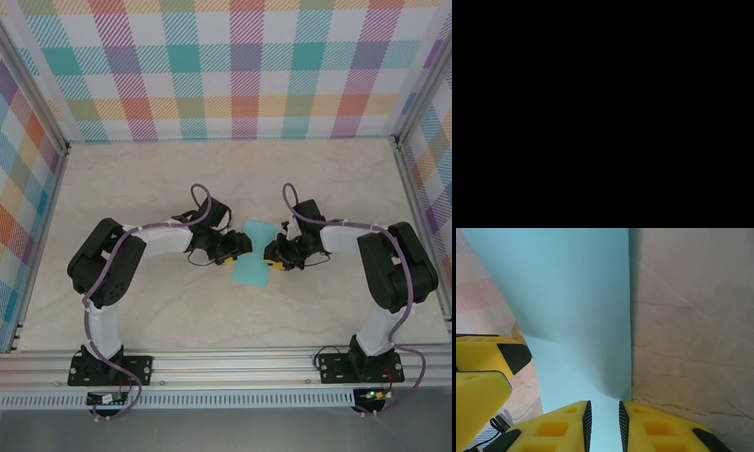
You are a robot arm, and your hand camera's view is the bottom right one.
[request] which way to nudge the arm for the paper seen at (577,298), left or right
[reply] left
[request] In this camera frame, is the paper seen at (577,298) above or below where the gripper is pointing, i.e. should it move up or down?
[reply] up
